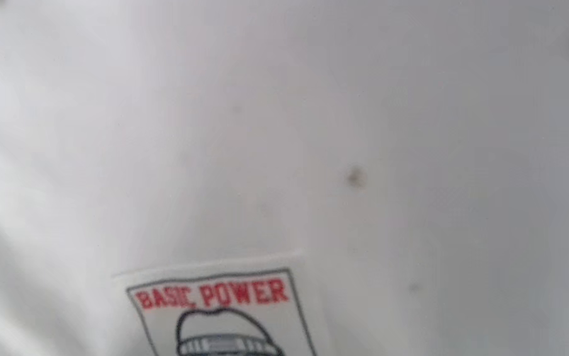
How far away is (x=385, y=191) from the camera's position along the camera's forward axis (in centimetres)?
7.5

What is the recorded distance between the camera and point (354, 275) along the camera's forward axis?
3.13 inches

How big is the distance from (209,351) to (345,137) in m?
0.048

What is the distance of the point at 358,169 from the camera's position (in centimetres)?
7.4

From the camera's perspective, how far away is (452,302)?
8.2 cm

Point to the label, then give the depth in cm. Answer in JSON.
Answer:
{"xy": [236, 348], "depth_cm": 8.4}

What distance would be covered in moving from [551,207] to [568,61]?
0.021 metres

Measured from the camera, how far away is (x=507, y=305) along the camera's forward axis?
0.082 m

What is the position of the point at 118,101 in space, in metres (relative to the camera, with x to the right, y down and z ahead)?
(-0.027, -0.011, 0.065)

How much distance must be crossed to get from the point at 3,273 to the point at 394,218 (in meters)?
0.074

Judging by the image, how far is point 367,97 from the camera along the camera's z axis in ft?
0.228

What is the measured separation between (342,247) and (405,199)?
0.043 ft

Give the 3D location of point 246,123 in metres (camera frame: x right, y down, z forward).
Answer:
(-0.007, -0.008, 0.069)

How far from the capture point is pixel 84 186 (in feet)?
0.226

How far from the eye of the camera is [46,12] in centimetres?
5.9
